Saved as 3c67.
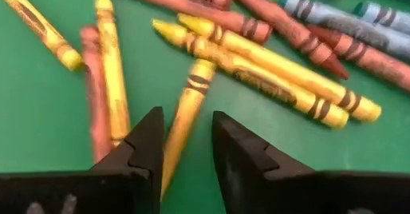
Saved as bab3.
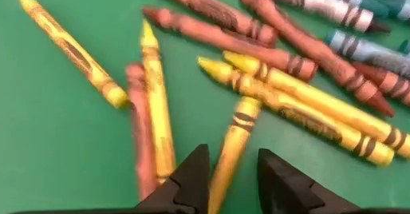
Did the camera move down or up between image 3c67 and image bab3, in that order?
up
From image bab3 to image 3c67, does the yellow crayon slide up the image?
yes
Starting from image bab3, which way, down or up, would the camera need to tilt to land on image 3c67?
down
